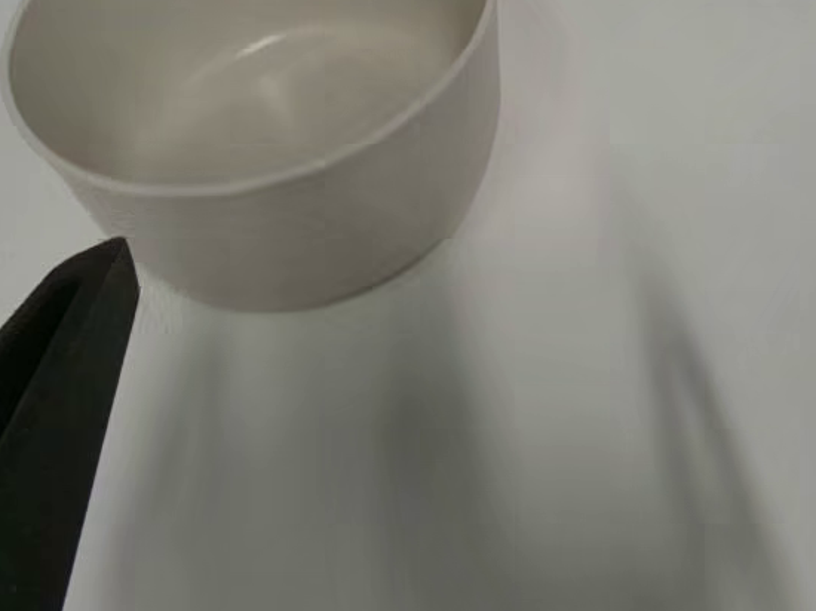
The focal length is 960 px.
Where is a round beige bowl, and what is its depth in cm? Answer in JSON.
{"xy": [251, 48], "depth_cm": 27.6}
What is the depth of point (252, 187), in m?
0.182
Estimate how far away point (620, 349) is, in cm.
21.4
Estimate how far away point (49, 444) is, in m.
0.092
